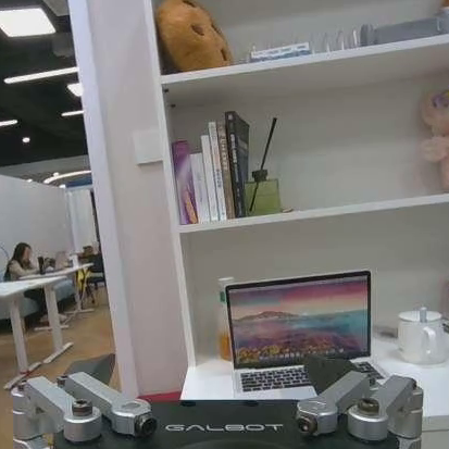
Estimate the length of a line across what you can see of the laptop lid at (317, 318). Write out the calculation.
True span ≈ 29.4 cm
Edge pixels: (230, 327), (369, 313)
Span in the image = √((369 - 230)² + (327 - 313)²) = 140 px
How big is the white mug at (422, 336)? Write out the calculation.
True span ≈ 11.8 cm
Edge pixels: (422, 308), (422, 363)
Span in the image = 363 - 308 = 55 px
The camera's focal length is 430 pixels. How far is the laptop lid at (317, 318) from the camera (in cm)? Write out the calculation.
Depth = focal length · true span / span in the image = 430 · 29.4 / 140 = 90.3 cm
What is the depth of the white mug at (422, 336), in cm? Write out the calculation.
Depth = focal length · true span / span in the image = 430 · 11.8 / 55 = 92.3 cm
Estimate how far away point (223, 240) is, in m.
1.244
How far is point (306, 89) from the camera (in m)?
1.142
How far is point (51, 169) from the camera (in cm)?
659.6
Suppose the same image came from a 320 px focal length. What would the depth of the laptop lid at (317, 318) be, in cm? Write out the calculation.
Depth = focal length · true span / span in the image = 320 · 29.4 / 140 = 67.2 cm
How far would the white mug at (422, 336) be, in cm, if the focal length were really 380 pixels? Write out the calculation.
Depth = focal length · true span / span in the image = 380 · 11.8 / 55 = 81.5 cm
